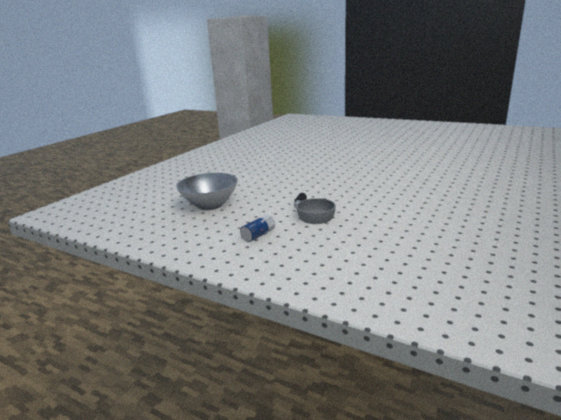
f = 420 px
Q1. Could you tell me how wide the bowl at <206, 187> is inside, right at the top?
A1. 10 cm

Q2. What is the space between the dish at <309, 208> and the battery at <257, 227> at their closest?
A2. 5 cm

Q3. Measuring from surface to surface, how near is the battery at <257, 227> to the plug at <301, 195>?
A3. 8 cm

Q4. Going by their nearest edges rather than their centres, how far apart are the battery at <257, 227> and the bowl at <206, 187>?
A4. 9 cm

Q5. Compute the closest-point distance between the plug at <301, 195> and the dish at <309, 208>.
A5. 1 cm

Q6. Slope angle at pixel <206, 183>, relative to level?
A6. 56°

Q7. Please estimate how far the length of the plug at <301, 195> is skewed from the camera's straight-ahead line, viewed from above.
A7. 18°

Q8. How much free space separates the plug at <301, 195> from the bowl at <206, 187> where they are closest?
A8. 10 cm

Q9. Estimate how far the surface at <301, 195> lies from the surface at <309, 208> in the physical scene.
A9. 4 cm

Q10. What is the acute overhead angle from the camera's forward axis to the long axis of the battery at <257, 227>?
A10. 42°

